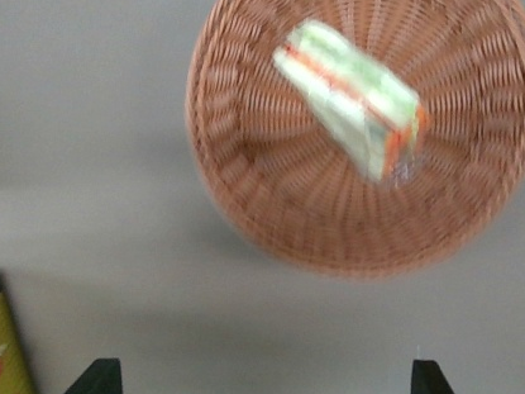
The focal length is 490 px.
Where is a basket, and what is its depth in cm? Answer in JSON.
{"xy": [266, 197], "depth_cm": 46.5}
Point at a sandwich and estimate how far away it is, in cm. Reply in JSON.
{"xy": [354, 117], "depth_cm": 35.1}
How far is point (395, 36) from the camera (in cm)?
42.7
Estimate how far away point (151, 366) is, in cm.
55.8
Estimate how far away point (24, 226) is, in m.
0.506
